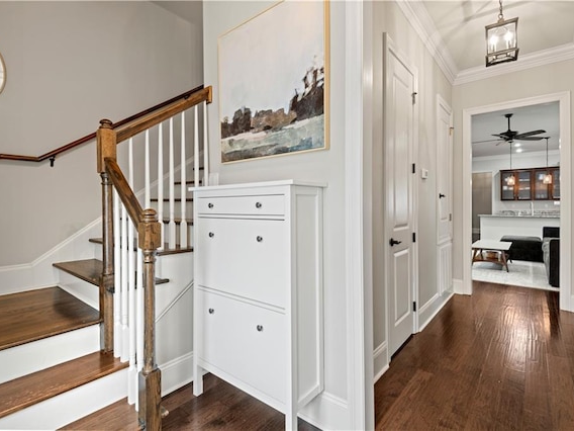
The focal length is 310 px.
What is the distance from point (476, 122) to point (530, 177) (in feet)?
14.3

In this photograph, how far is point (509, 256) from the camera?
626cm

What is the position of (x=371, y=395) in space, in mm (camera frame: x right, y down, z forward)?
(439, 929, 1586)

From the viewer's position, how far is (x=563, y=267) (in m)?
3.38

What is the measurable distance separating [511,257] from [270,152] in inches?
258

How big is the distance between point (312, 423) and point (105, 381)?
3.73 ft

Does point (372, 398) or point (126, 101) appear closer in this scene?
point (372, 398)

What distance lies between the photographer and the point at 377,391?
1966 mm

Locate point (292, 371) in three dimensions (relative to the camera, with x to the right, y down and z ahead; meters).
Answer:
(0.03, 0.72, 1.43)

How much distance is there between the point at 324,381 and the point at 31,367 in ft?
5.12

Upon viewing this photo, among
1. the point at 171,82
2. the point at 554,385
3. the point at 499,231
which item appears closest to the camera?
the point at 554,385

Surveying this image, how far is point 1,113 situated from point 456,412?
383 cm

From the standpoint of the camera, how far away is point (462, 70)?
3997 mm

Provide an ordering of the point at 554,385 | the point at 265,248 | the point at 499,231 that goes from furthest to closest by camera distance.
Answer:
the point at 499,231, the point at 554,385, the point at 265,248

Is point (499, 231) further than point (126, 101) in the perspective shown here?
Yes

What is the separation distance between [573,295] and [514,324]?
3.32 ft

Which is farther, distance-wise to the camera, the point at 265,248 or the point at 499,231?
the point at 499,231

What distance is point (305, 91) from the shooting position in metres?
1.76

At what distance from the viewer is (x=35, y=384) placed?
1.59m

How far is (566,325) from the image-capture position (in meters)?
2.92

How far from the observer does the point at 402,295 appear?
8.36ft

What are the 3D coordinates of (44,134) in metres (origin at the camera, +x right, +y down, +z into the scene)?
(-2.09, -0.70, 2.75)

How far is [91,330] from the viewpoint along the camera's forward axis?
6.18ft
